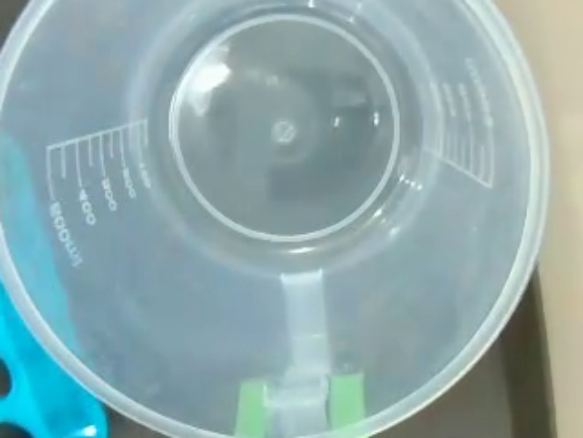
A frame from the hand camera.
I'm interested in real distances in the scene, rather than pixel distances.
Can you measure point (26, 340) to point (554, 28)? Reply in plain English. Best guess: 28.4 cm.
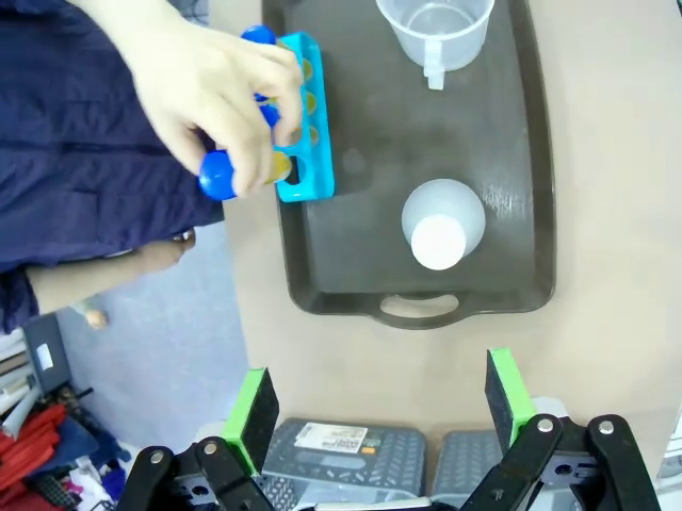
Can you measure the tray located at (426, 313) to point (321, 49)? Reply in plain English. Best guess: 31.7 cm.
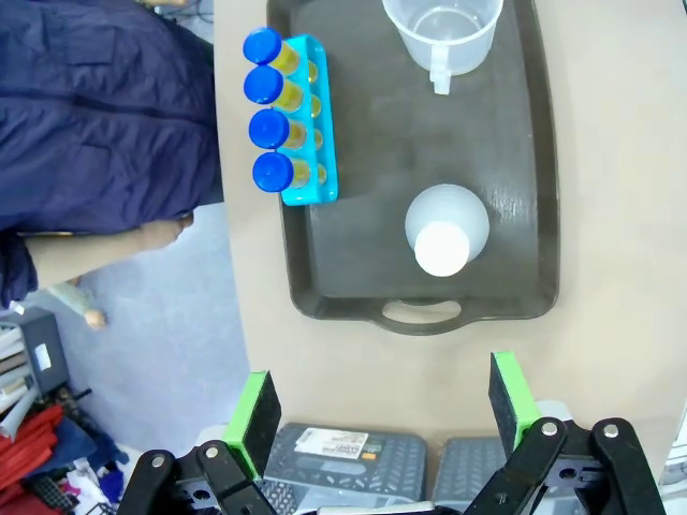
Can you measure point (209, 410) to the jug located at (443, 28)? Reply in plain English. Best guess: 190.4 cm.
